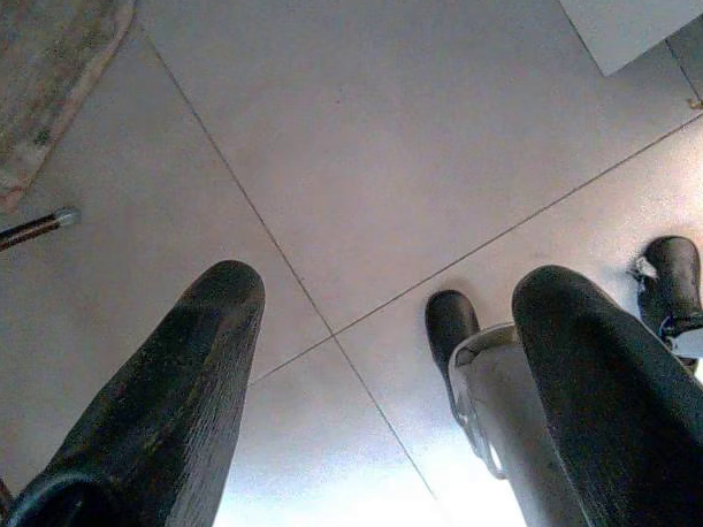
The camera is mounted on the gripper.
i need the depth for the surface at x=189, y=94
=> I'd estimate 64.3 cm.
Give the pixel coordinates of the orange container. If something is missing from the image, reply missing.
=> missing
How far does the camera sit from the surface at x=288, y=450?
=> Roughly 66.8 cm from the viewpoint.
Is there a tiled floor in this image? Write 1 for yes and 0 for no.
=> 1
